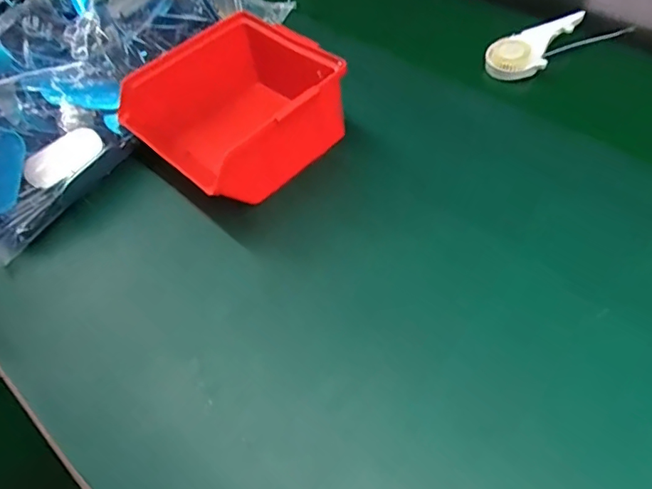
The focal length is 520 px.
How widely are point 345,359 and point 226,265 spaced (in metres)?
0.11

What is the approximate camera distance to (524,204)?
15.09 inches

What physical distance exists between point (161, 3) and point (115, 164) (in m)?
0.14

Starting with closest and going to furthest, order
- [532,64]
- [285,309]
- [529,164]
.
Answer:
[285,309], [529,164], [532,64]

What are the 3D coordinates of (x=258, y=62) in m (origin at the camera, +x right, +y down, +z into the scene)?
(-0.058, -0.154, 0.443)

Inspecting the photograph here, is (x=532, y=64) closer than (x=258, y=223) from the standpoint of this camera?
No

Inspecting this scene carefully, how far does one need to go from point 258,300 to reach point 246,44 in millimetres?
215

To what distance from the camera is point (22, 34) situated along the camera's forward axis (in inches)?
15.68

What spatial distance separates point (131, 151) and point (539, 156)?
1.042ft

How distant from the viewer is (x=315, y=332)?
1.179ft

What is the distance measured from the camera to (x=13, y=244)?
37.3cm

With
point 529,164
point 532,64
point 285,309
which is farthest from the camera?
point 532,64

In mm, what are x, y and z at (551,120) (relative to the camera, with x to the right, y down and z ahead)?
(182, -100, 420)

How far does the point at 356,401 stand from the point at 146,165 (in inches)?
9.48

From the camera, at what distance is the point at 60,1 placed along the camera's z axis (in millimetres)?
468

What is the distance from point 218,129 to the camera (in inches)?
17.70

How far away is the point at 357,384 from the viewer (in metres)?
0.37

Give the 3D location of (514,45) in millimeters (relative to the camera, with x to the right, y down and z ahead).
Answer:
(162, -170, 446)

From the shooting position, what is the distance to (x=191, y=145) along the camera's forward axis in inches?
17.14

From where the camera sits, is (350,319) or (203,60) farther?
(203,60)

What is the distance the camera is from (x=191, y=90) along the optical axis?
1.347ft

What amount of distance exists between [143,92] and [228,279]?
0.505 ft
